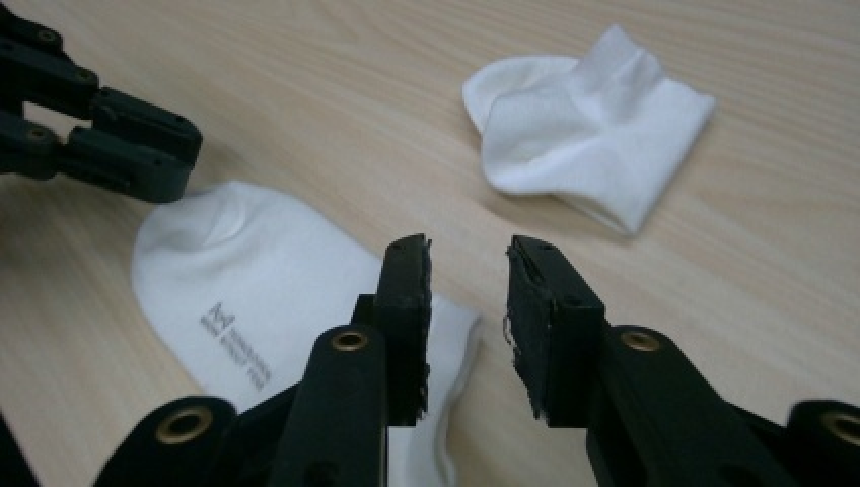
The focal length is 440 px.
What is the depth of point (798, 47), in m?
0.218
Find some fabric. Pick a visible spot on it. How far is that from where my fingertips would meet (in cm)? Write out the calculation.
Where the fingertips would meet: pixel (464, 269), depth ≈ 11.2 cm
Fabric: pixel (589, 124), depth ≈ 18.6 cm
Ahead = object depth − fingertip depth = 18.6 − 11.2 = 7.4 cm
Right of the fingertips ≈ 5.9 cm
Down from the fingertips ≈ -5.7 cm
Straight-line distance = √(ahead² + right² + down²) = √(7.4² + 5.9² + (-5.7)²) = 11.0 cm
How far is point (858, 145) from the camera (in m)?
0.185
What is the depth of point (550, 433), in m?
0.143
